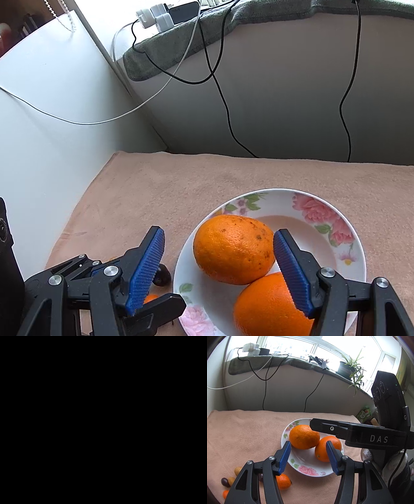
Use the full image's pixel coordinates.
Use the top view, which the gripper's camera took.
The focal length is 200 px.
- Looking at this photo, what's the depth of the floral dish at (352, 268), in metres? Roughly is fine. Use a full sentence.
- From the lens, the floral dish at (352, 268) is about 0.12 m away.
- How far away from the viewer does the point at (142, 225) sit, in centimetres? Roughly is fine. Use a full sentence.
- The range from the camera to the point at (142, 225) is 29 cm.
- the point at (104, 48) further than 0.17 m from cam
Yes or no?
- Yes
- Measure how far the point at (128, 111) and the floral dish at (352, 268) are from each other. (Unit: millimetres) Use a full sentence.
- A straight line from the point at (128, 111) to the floral dish at (352, 268) would be 565 mm long.
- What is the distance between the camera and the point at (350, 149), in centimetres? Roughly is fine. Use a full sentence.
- The point at (350, 149) lies at roughly 33 cm from the camera.
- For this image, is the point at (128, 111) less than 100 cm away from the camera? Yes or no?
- Yes
